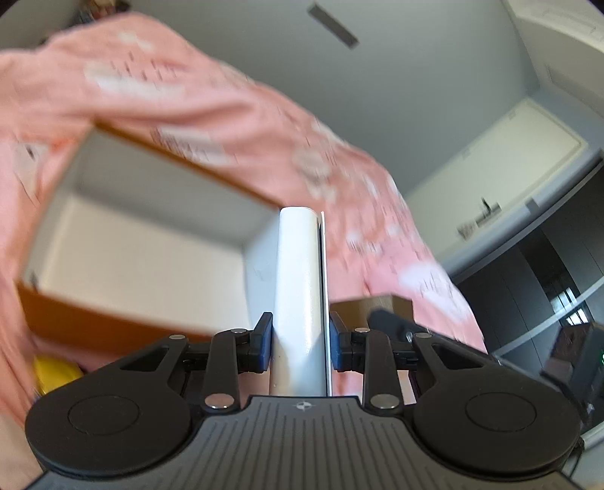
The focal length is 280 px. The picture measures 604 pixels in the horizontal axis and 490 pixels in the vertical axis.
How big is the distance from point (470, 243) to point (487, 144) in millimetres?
1000

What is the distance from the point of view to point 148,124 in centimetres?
38.9

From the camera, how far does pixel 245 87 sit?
0.807 meters

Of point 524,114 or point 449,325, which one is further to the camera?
point 524,114

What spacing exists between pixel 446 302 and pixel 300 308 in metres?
0.480

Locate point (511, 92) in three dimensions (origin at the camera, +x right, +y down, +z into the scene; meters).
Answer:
(1.945, -1.495, 1.768)

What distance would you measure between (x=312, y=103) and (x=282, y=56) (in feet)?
1.439

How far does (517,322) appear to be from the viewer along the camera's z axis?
1.572 meters

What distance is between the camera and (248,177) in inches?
19.87

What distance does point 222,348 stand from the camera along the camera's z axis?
0.293 ft

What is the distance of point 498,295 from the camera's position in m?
1.772

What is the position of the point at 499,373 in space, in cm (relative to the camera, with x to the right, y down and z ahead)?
(5.6, 3.5, 6.0)

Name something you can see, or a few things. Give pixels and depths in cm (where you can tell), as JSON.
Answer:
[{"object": "open orange box", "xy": [113, 324]}, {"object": "flat white box", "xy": [300, 287], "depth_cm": 14.3}]

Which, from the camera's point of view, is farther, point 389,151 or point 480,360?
point 389,151

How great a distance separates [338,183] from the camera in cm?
90.8

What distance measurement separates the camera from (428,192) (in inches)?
97.14

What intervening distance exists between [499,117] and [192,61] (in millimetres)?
2687

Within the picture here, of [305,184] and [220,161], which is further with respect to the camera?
[305,184]
